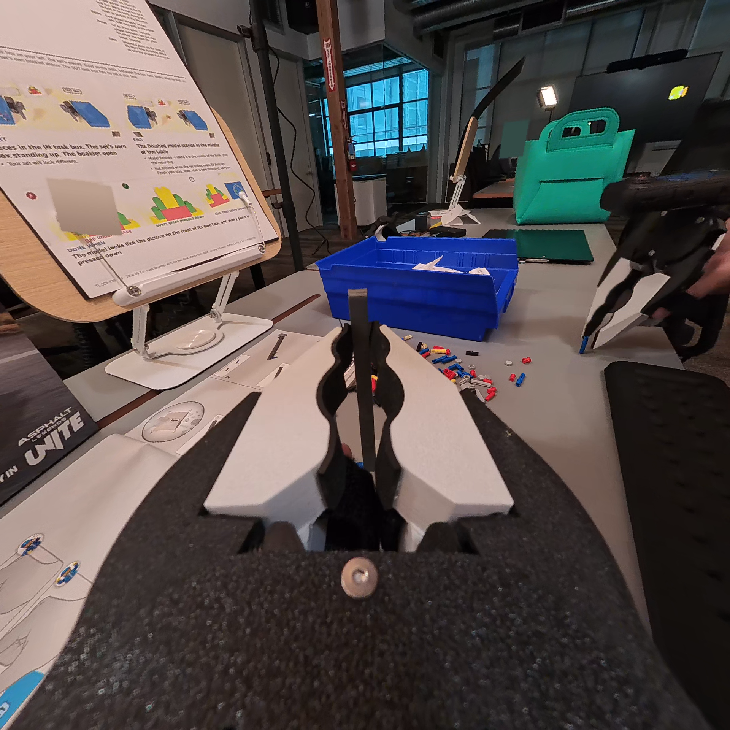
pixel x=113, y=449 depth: 0.30 m
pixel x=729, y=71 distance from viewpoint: 4.40 m
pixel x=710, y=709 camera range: 0.13 m
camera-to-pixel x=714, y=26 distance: 4.25 m
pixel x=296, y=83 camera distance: 4.83 m
